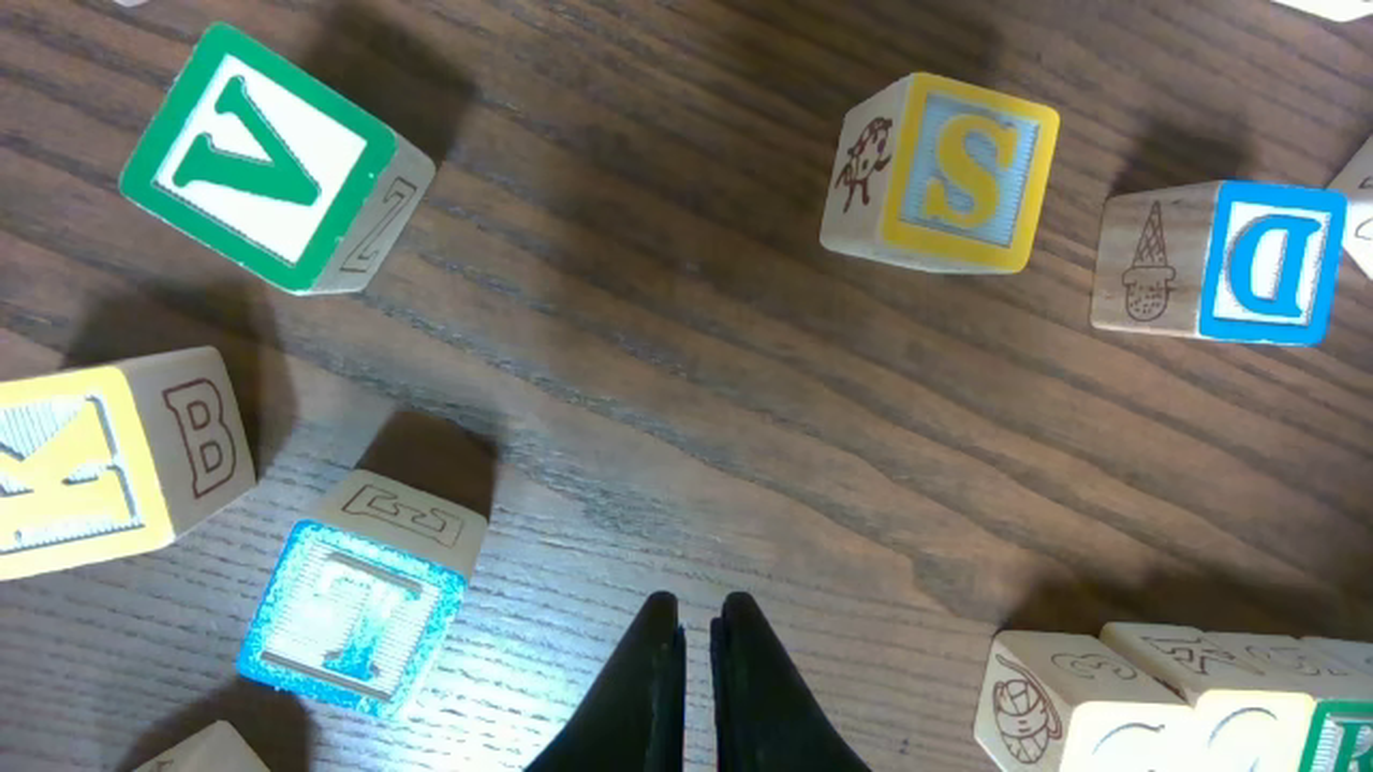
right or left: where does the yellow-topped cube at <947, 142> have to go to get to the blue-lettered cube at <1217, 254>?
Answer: right
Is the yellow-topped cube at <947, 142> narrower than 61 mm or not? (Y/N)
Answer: Y
